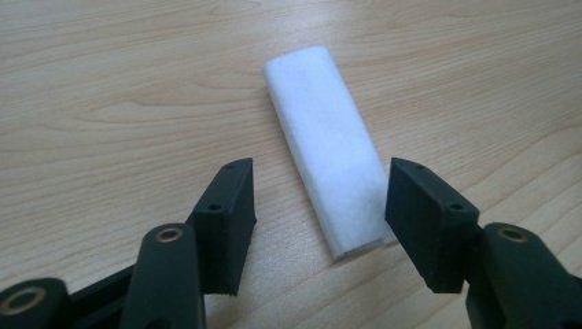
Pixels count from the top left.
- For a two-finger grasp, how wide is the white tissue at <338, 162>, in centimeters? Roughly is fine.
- about 3 centimeters
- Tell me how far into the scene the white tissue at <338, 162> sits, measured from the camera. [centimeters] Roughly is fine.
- about 11 centimeters
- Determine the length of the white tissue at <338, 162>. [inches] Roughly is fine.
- about 3 inches
